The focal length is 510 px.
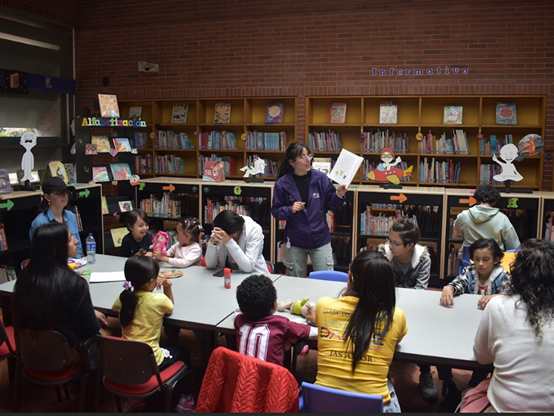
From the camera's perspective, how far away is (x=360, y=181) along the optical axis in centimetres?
710

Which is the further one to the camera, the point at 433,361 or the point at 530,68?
the point at 530,68

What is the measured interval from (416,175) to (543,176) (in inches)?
62.6

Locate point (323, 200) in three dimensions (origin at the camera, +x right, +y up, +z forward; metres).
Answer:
(0.40, 0.06, 4.40)

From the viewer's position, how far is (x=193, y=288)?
135 inches

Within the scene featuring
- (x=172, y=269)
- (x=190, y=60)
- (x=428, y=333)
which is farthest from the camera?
(x=190, y=60)

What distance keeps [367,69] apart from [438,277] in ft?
9.97

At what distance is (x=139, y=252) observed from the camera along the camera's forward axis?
424 cm

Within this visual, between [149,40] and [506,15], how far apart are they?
16.9ft

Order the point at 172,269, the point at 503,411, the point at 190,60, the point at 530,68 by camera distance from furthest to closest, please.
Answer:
the point at 190,60 → the point at 530,68 → the point at 172,269 → the point at 503,411

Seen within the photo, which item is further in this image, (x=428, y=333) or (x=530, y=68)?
(x=530, y=68)

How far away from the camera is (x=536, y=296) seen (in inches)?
81.7

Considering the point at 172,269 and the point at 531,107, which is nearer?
the point at 172,269

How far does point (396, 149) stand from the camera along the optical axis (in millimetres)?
7029

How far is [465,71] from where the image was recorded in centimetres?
664

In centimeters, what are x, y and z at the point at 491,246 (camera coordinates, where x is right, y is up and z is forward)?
(136, -25, 322)

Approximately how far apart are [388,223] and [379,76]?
2.31 m

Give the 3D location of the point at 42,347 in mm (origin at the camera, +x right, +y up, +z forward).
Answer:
(-1246, -742, 2746)

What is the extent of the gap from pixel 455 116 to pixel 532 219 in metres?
1.92

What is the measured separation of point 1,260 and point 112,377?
3518 mm

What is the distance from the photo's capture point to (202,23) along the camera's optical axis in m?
7.72

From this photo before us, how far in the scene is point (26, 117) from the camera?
25.1 feet

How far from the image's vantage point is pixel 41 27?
7.88 metres
